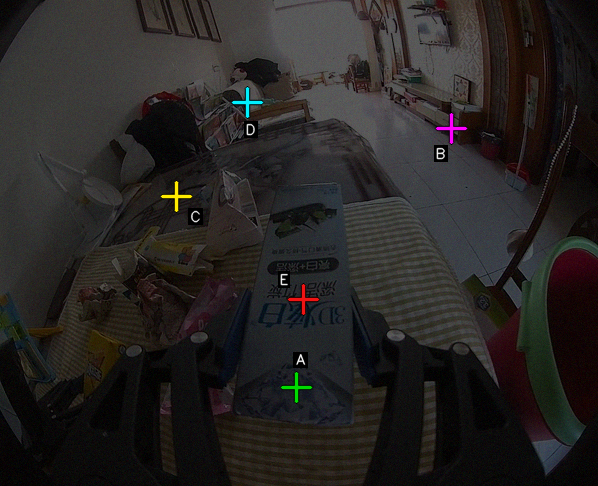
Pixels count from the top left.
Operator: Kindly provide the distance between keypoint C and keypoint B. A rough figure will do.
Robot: 2.5 meters.
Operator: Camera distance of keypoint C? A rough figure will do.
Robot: 0.5 meters.
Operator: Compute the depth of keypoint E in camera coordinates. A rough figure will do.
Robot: 0.1 meters.
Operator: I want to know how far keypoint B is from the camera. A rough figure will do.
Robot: 1.8 meters.
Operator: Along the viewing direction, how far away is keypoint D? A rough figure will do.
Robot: 1.8 meters.
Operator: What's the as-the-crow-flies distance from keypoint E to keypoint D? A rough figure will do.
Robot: 2.2 meters.
